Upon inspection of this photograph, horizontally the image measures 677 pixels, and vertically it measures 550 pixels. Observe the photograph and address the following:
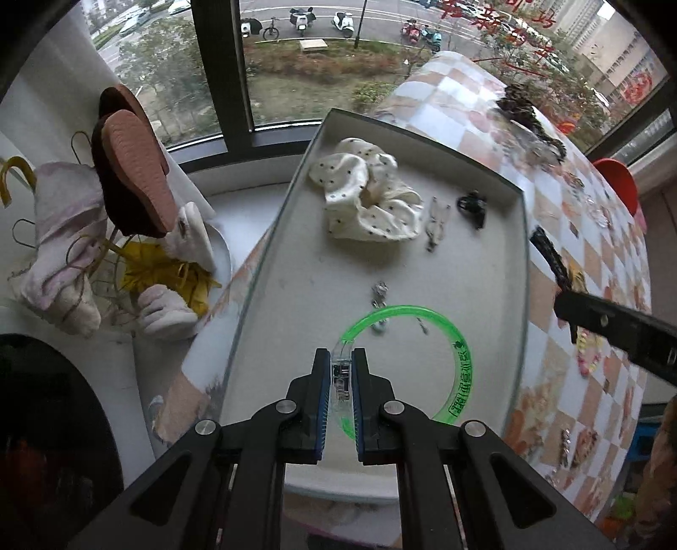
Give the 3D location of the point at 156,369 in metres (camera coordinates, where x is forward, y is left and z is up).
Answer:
(0.636, 0.573, -0.249)

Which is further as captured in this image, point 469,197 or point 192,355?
point 469,197

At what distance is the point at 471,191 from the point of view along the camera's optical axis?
9.20 inches

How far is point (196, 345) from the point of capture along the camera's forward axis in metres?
0.186

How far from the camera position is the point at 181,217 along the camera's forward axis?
517mm

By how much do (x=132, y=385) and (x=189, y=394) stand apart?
70.0 cm

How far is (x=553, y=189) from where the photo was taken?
0.927 feet

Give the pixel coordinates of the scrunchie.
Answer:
[368, 195]

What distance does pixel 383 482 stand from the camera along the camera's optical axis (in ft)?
0.527

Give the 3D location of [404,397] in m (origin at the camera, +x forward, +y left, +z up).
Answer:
(0.183, -0.048, -0.082)

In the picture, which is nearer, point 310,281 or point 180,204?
point 310,281

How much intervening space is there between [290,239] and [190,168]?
2.329 feet

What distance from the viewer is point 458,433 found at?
64 millimetres

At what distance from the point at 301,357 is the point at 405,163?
199mm

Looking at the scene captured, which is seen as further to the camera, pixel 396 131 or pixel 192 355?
pixel 396 131

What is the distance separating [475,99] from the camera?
0.300 meters

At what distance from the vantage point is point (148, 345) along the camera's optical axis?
0.646 metres

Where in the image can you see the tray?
(271, 271)

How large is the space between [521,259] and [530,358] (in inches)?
4.08

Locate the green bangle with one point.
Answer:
(459, 364)
